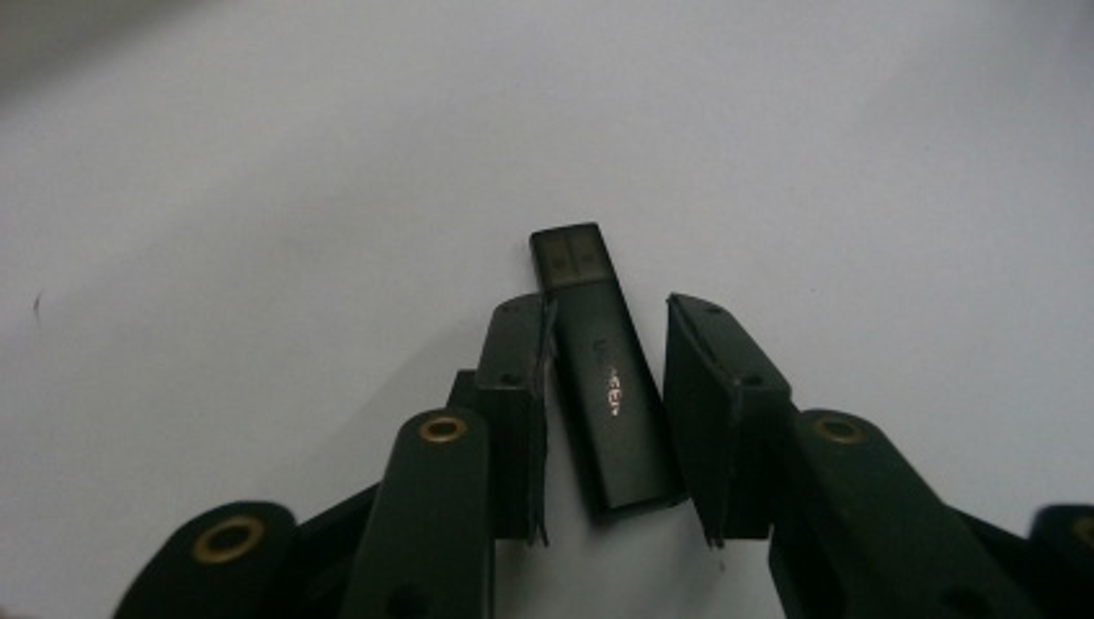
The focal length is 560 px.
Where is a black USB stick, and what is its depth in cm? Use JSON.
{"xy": [617, 421], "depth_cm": 8.9}
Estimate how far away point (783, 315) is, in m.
0.123
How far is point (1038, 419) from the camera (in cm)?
11.4
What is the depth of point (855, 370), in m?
0.118
